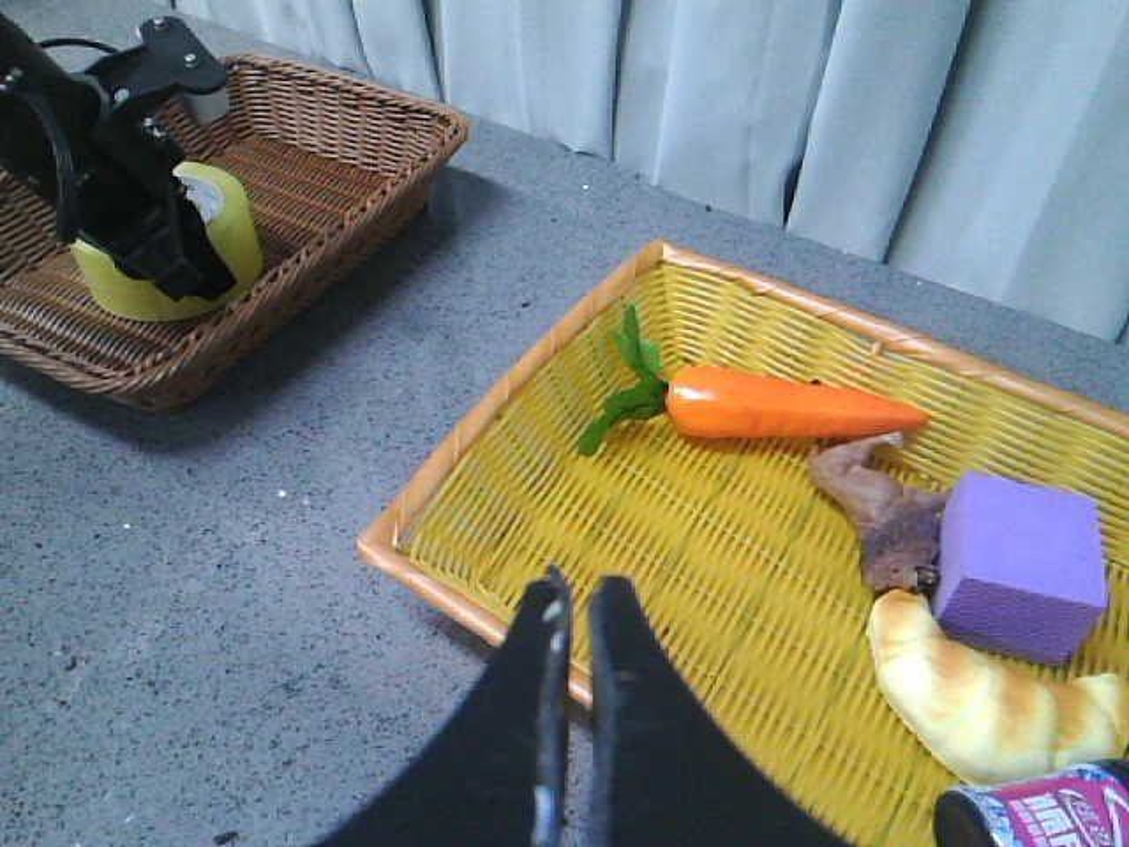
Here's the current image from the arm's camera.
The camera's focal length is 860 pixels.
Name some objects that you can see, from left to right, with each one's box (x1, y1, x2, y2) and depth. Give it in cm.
brown wicker basket: [0, 55, 467, 409]; 69.1 cm
yellow tray: [358, 242, 1129, 847]; 44.1 cm
orange carrot: [577, 307, 928, 455]; 48.0 cm
purple box: [931, 473, 1108, 665]; 38.4 cm

